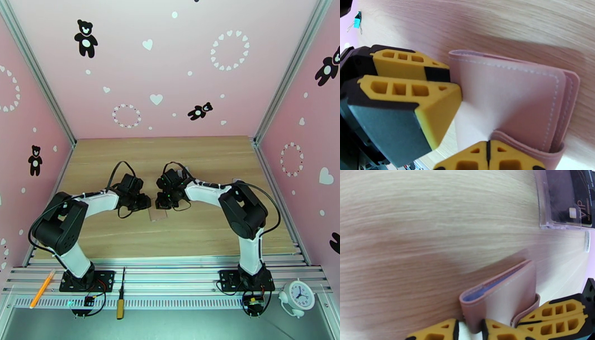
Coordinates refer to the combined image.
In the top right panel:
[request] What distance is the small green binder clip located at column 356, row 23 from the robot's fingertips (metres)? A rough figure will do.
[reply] 0.44
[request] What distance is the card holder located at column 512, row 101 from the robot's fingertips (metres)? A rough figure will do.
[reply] 0.04
